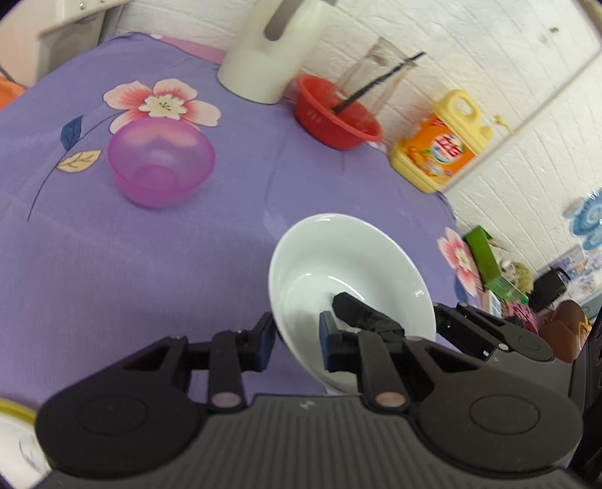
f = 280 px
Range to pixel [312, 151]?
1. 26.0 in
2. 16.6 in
2.
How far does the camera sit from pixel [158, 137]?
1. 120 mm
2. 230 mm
2.
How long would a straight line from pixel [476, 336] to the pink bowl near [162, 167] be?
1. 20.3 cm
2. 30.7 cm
2.
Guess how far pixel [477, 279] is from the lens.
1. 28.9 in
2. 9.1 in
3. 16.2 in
1.
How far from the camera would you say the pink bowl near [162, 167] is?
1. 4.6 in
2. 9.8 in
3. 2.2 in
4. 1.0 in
2.
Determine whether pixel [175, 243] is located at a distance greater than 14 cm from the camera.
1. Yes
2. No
1.
